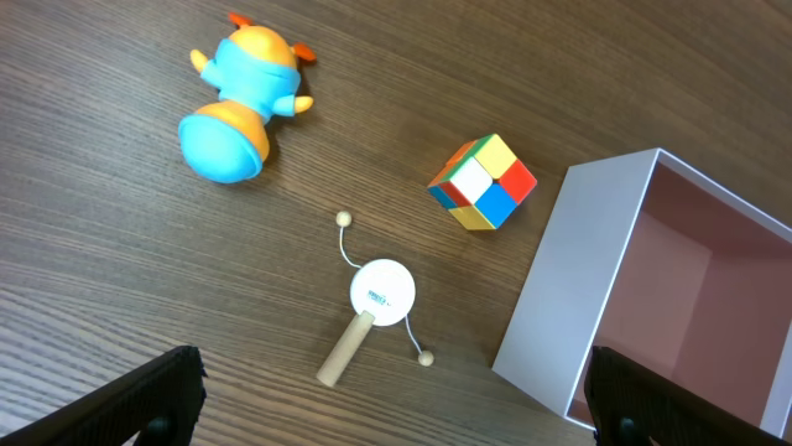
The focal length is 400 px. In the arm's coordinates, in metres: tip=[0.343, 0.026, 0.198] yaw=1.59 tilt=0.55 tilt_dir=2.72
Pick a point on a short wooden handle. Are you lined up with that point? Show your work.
Short wooden handle: at (355, 332)
Spot straight below the gripper: (323, 276)
Offset right in the picture ~ 0.022 m
Offset up in the picture ~ -0.038 m
Picture right, in the arm's axes = (cos(yaw), sin(yaw)) = (cos(1.59), sin(1.59)) = (-0.019, 1.000)
Picture up, in the arm's axes = (-sin(yaw), cos(yaw)) = (-1.000, -0.019)
Move = offset right * picture right + offset up * picture up = 0.022 * (-0.019, 1.000) + (-0.038) * (-1.000, -0.019) = (0.038, 0.023) m
Goal = tip + move = (0.343, 0.026) + (0.038, 0.023) = (0.381, 0.049) m
Distance to move = sqrt(0.038**2 + 0.023**2) = 0.044 m
Lined up (within 0.02 m)? 0.044 >= 0.02, so no
